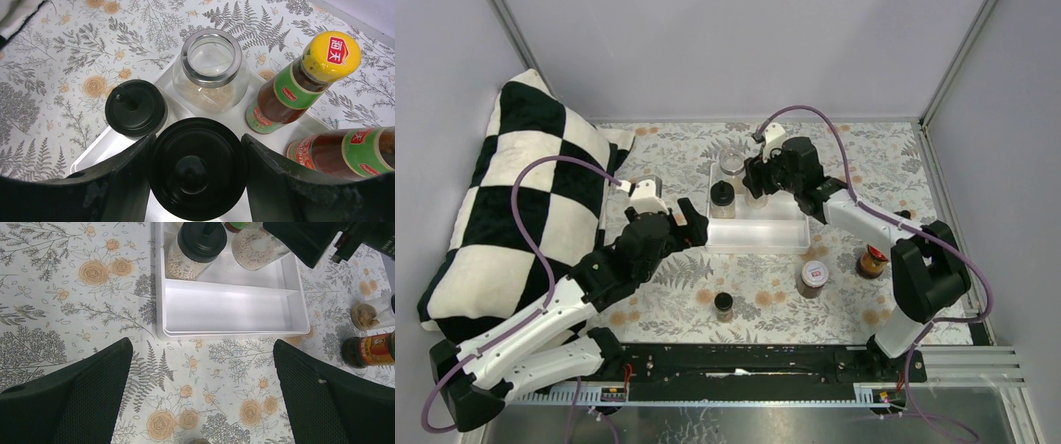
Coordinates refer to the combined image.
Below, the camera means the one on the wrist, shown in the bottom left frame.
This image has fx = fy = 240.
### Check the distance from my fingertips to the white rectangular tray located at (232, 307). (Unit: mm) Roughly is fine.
Roughly 280mm.

